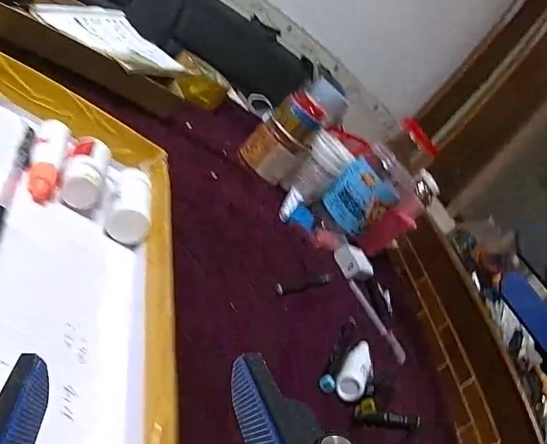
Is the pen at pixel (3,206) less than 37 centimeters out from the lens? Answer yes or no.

yes

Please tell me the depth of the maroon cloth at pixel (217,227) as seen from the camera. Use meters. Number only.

0.439

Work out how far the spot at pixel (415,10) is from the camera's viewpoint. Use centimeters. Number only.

180.3

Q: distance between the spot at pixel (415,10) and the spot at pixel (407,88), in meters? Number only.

0.402

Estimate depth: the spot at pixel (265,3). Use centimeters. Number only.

168.9

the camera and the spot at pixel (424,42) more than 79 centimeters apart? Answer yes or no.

yes

